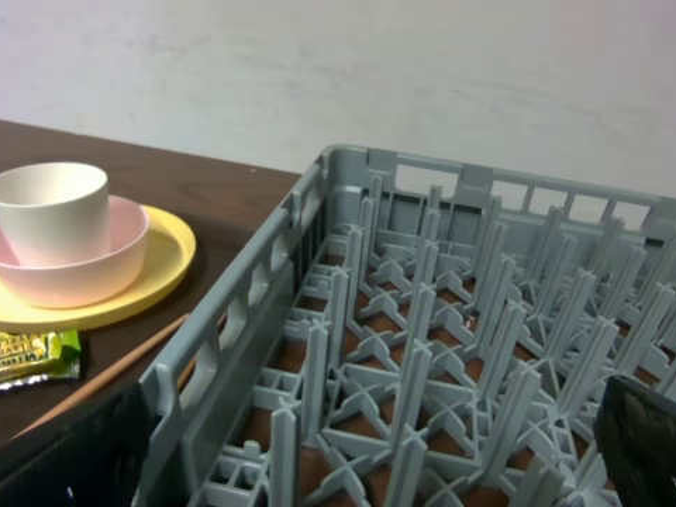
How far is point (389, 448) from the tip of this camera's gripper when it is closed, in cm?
18.6

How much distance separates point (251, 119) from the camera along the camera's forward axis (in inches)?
24.01

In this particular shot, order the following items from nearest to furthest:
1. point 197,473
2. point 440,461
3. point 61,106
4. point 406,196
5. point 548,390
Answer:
1. point 197,473
2. point 440,461
3. point 548,390
4. point 406,196
5. point 61,106

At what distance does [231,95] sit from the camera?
601mm

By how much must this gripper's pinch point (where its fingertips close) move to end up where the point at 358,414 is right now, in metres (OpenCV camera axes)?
(0.008, 0.067, 0.193)

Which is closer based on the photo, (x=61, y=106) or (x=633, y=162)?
(x=633, y=162)

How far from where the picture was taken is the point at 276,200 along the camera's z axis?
559 millimetres

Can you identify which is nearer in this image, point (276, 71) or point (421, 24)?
point (421, 24)

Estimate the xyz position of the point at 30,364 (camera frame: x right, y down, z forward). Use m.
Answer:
(-0.187, 0.068, 0.289)

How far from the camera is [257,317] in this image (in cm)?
29.3

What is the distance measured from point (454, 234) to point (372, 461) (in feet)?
0.848

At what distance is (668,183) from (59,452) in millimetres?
629

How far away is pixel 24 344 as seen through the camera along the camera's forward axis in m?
0.300

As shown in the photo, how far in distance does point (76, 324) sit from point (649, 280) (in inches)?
18.17

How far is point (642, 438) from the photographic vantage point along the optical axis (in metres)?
0.075

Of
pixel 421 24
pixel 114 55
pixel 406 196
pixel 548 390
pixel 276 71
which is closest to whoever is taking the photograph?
pixel 548 390

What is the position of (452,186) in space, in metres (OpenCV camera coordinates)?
(0.122, -0.071, 0.476)

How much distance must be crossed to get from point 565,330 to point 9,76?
787 mm

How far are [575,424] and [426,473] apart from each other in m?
0.110

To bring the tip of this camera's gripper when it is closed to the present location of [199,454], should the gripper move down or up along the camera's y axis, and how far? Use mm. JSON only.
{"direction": "down", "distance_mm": 65}

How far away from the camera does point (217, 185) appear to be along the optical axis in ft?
1.904

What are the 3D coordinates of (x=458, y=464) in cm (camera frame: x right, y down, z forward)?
(6.9, 11.9, 25.5)

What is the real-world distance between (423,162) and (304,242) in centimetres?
14.5

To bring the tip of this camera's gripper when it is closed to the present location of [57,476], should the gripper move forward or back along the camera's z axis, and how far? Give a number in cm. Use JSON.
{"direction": "back", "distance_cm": 2.2}

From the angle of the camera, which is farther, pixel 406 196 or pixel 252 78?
pixel 252 78

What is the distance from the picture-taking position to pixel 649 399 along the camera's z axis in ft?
0.249

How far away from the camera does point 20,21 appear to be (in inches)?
24.78
